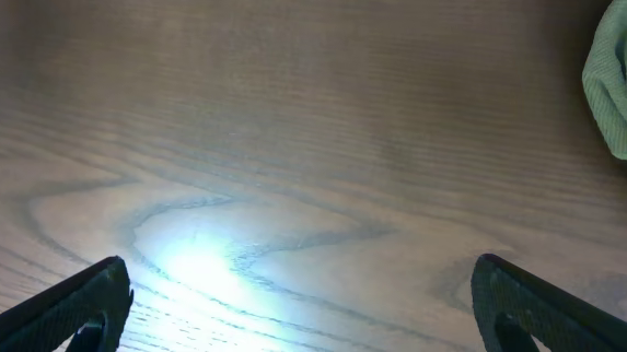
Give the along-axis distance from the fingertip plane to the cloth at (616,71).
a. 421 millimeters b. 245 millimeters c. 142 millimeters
c
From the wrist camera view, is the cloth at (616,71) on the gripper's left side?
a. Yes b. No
b
